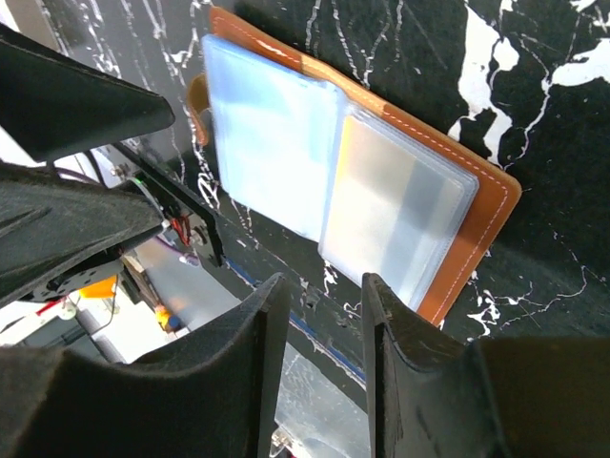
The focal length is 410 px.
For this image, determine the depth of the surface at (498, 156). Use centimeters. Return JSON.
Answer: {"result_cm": 13.0}
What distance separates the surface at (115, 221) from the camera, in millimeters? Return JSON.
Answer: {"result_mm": 161}
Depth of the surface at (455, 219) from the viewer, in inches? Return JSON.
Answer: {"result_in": 5.8}
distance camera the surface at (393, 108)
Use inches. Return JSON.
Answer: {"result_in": 5.8}
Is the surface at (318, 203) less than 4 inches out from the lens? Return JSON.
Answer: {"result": false}
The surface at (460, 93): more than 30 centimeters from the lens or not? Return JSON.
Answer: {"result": false}
